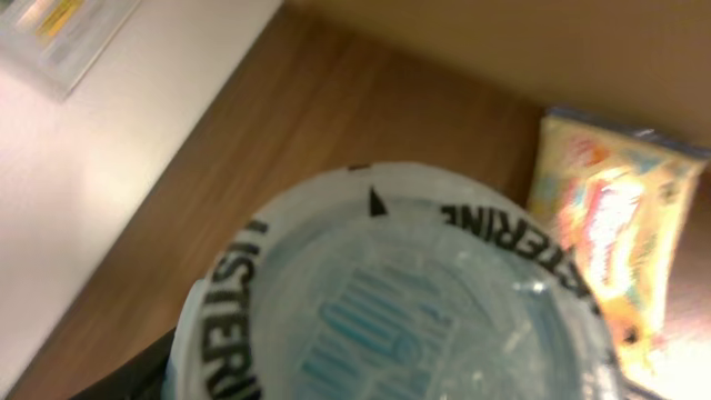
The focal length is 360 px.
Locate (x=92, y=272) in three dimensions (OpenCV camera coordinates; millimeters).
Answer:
(-261, 74, 359)

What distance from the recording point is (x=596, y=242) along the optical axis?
293mm

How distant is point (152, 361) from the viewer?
6.4 centimetres

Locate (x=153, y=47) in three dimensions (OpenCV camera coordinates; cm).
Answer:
(-17.3, -13.2, 31.1)

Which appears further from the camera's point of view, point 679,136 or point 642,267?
point 679,136

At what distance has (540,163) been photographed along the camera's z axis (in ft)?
1.09

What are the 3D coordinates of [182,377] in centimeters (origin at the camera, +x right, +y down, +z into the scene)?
(-3.0, 3.2, 6.4)

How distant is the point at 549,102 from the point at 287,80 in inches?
10.94

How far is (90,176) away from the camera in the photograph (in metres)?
0.32

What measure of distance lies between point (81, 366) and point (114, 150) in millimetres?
204

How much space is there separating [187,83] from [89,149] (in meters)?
0.11

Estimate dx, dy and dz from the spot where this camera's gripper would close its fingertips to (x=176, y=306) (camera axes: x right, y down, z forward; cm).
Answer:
(-16.7, 6.7, 24.6)

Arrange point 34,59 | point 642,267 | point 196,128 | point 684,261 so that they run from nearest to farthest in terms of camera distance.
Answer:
point 34,59
point 642,267
point 684,261
point 196,128

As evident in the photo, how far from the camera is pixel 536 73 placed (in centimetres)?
34.9

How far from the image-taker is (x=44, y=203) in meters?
0.29

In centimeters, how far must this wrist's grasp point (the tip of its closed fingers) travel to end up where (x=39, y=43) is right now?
28.6

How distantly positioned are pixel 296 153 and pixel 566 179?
253mm

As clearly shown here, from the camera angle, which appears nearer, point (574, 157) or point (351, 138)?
point (574, 157)

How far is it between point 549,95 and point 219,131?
345mm

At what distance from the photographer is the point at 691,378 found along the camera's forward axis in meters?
0.29

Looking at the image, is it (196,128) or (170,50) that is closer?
(170,50)

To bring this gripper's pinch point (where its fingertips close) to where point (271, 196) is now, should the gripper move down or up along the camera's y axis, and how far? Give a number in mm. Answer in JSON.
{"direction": "up", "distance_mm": 38}

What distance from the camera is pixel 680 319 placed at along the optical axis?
0.993 feet

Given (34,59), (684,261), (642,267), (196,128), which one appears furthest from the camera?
(196,128)

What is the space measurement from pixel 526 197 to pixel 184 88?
13.87 inches

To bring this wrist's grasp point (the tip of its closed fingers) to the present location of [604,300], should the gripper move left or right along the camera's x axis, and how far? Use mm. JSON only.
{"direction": "right", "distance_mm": 204}

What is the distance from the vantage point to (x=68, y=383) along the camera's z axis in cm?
33.0
